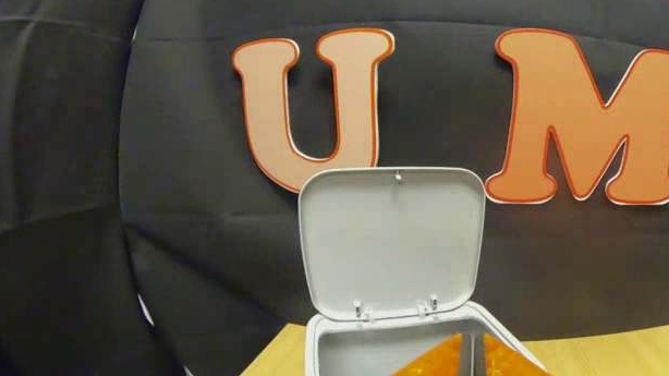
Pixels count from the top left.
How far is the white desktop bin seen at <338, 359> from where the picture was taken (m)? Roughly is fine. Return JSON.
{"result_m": 0.41}
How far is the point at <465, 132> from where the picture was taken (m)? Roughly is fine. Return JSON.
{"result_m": 0.51}
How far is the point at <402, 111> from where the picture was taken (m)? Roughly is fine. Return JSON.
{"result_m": 0.54}
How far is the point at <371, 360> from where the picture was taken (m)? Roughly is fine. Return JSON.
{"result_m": 0.43}
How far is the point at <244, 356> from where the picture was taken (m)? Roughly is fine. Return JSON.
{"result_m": 0.85}
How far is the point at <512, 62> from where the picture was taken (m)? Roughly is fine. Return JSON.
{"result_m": 0.46}
